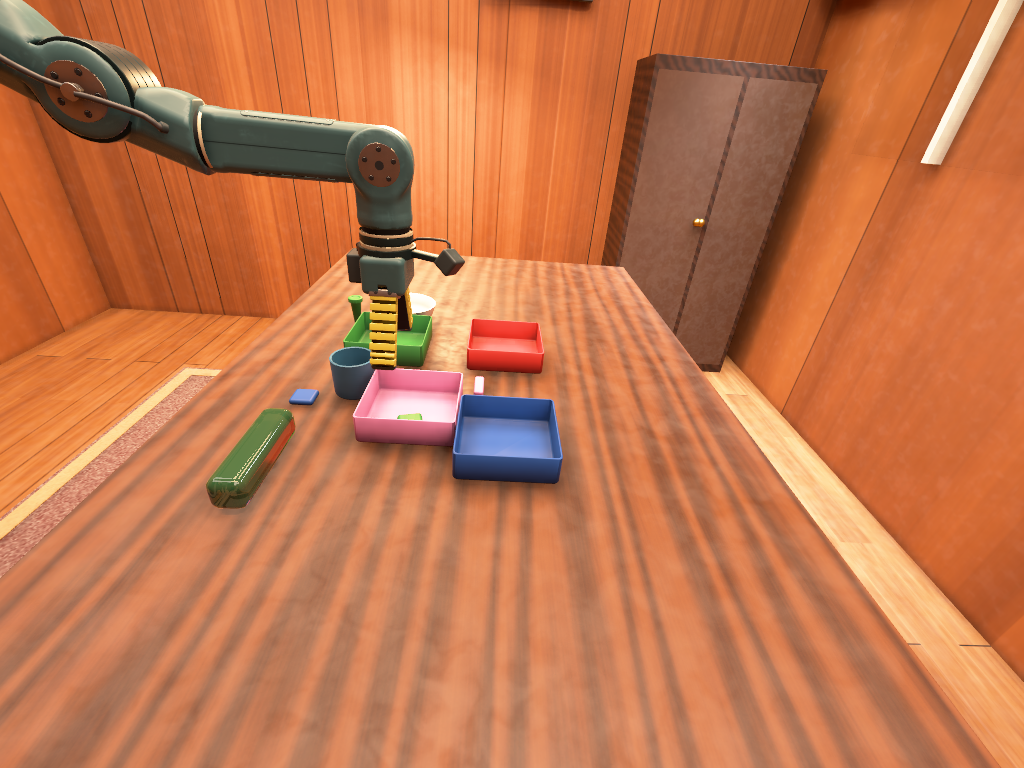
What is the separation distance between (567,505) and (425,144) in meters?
2.35

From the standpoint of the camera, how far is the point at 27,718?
391 millimetres

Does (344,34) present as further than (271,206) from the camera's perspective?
No

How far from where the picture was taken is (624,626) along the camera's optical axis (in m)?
0.50

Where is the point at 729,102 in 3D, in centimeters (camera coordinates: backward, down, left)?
(-202.4, -124.3, -96.0)

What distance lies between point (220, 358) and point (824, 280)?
3.04m

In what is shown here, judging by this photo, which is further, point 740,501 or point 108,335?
point 108,335

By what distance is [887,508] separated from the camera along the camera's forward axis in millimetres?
1732

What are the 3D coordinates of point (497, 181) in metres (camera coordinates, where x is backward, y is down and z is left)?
(-2.523, -1.115, 0.080)

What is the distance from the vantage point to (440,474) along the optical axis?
27.01 inches

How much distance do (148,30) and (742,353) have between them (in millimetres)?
3499

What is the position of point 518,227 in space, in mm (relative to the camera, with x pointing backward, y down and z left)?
(-2652, -906, -38)

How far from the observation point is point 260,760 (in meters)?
0.38

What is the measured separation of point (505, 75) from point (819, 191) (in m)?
1.62

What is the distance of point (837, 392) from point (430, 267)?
181.7cm

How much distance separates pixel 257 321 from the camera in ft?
9.37

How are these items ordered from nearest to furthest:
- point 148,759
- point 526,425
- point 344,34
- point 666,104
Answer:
1. point 148,759
2. point 526,425
3. point 666,104
4. point 344,34

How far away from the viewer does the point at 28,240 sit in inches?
91.76

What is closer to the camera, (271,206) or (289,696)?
(289,696)

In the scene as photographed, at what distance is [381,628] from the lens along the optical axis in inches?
18.92

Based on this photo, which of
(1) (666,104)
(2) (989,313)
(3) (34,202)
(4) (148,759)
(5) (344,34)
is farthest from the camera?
(3) (34,202)

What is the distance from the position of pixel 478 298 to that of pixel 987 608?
5.842 feet

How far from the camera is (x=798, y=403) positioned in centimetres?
225.7
